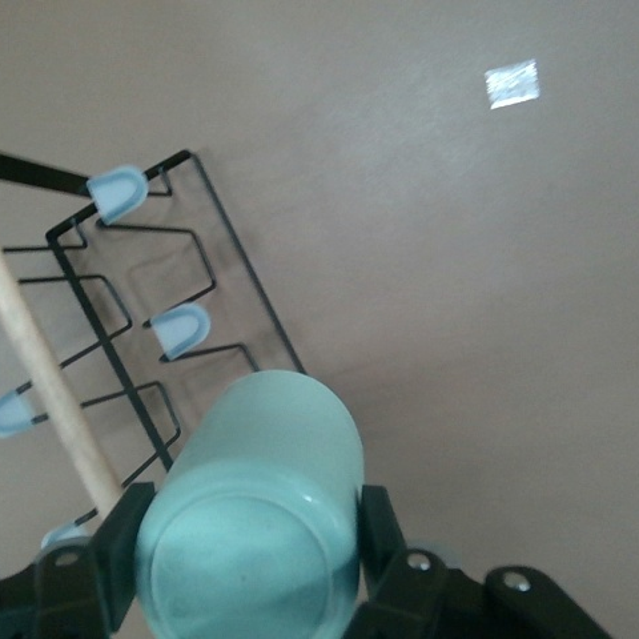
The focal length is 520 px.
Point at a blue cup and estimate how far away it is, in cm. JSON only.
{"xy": [245, 553], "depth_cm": 12.3}
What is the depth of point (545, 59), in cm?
32.5
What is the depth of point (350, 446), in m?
0.17
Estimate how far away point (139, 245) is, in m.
0.39
